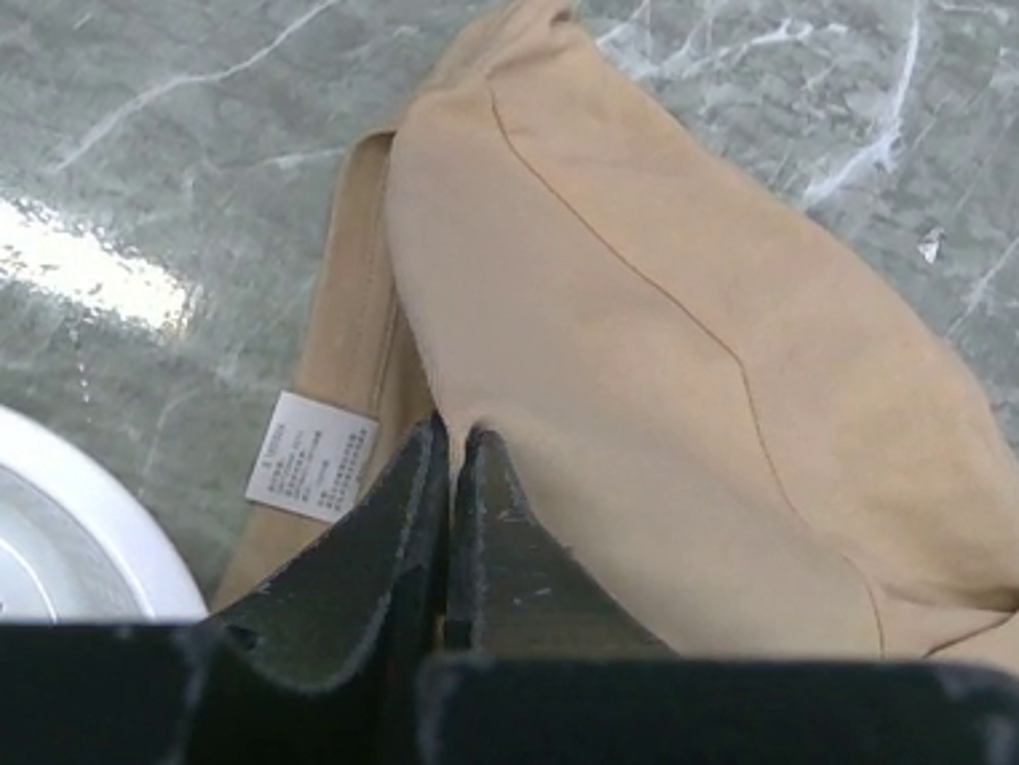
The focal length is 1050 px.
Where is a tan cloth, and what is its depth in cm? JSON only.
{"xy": [736, 426], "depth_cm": 32.0}
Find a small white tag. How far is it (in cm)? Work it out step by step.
Position in the image: (314, 453)
Opposite edges: (295, 513), (329, 408)
Apparent size = sqrt((329 - 295)**2 + (513 - 408)**2) = 110 px
Physical size ~ 3.1 cm
Distance from the camera = focal length * physical size / apparent size = 1050 * 3.1 / 110 = 29.6 cm
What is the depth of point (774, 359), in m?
0.331
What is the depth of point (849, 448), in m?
0.336
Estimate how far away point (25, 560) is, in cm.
26.3
